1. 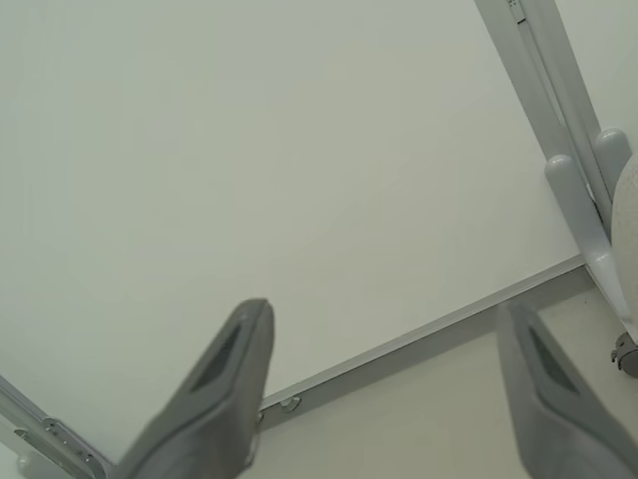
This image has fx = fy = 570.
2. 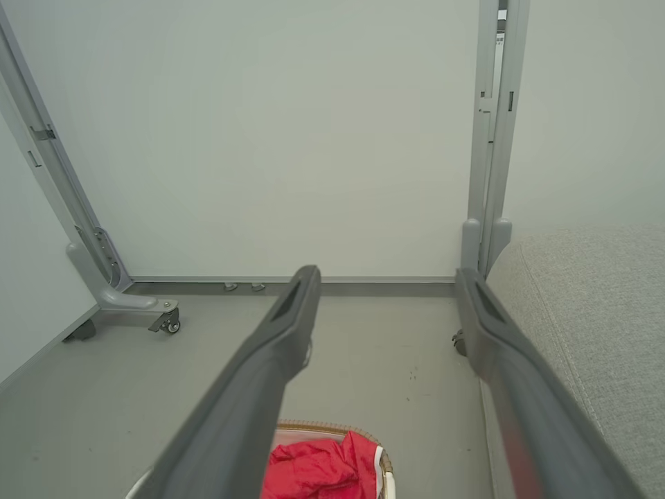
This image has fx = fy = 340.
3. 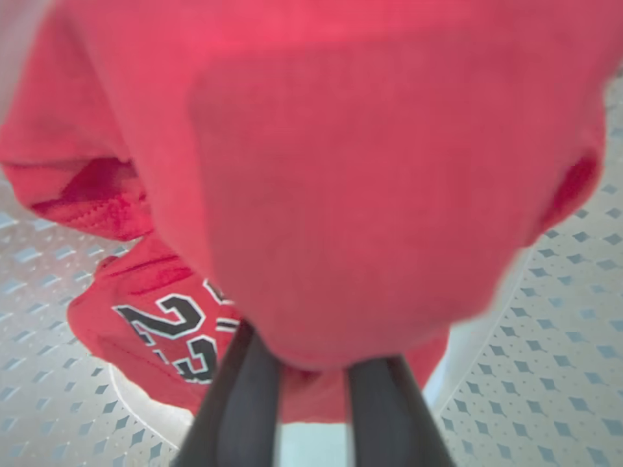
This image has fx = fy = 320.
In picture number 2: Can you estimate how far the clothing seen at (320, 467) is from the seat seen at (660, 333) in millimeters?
389 millimetres
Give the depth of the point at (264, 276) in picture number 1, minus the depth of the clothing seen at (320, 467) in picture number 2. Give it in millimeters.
438 millimetres
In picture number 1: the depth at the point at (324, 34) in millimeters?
688 millimetres
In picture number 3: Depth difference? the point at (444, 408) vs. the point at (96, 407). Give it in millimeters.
50 millimetres
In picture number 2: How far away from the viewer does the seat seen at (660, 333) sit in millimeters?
253 millimetres
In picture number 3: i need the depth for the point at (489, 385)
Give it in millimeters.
184 millimetres
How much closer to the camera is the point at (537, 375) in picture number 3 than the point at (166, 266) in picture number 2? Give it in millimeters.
836 millimetres
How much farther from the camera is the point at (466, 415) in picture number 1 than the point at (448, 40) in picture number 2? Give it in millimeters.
181 millimetres
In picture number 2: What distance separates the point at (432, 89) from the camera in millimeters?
633 millimetres
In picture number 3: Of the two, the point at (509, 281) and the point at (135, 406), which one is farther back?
The point at (509, 281)
